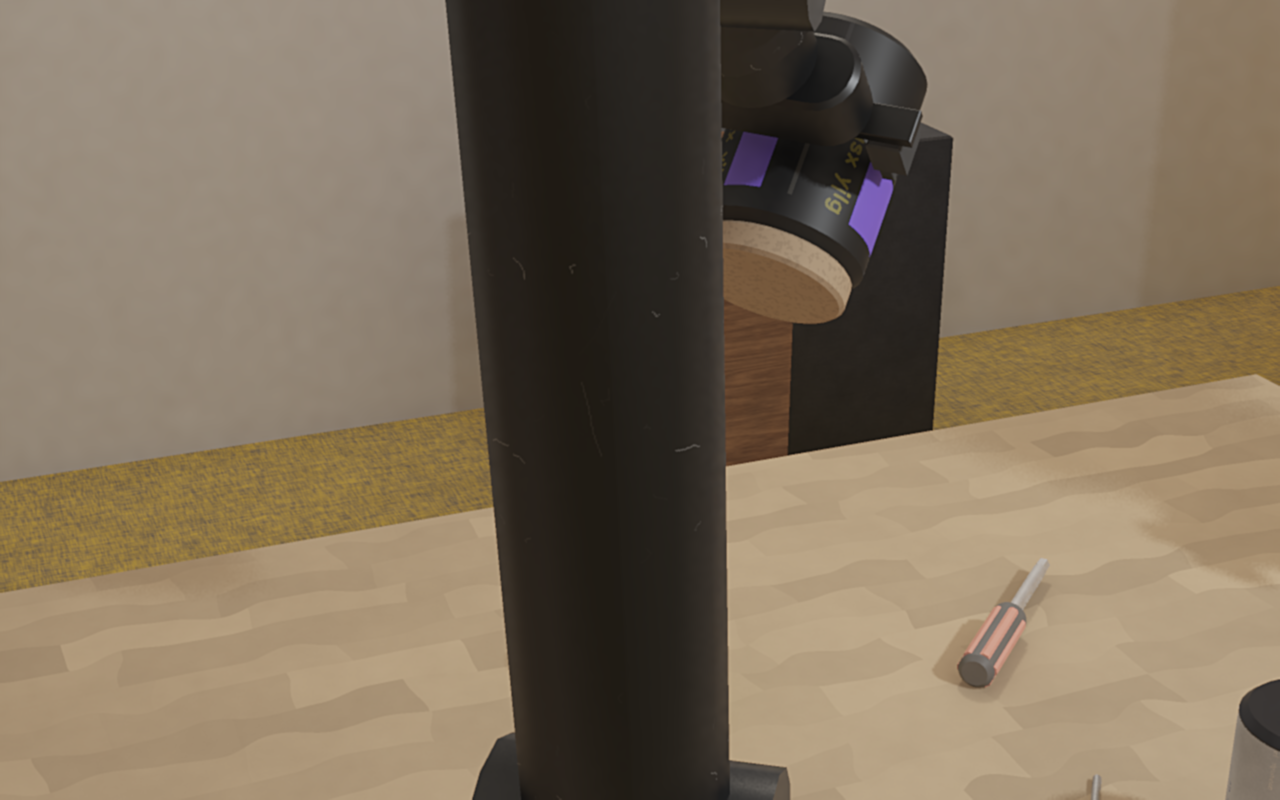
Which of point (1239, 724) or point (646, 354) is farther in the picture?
point (1239, 724)

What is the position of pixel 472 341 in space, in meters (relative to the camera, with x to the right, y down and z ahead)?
(-0.333, -0.116, 3.801)

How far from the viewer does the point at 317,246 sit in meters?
3.603

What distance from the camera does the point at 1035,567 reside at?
1241 mm

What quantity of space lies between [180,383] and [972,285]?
5.704ft

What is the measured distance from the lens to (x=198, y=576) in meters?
1.256

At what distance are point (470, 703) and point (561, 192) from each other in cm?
68.0

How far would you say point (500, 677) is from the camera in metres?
1.140

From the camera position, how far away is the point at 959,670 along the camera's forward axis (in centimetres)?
113.0

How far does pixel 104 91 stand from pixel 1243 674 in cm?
265.0

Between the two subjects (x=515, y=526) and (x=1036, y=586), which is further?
(x=1036, y=586)

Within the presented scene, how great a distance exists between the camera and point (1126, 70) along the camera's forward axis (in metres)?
4.190

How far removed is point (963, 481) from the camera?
1400 millimetres

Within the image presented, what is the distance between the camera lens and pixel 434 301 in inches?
147.15

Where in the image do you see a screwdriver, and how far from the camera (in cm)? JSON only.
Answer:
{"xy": [999, 634], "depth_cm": 114.5}

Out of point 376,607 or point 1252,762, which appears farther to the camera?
point 376,607

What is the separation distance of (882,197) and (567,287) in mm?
455

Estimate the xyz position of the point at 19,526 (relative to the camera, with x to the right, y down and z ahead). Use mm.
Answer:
(-1089, 222, 3354)
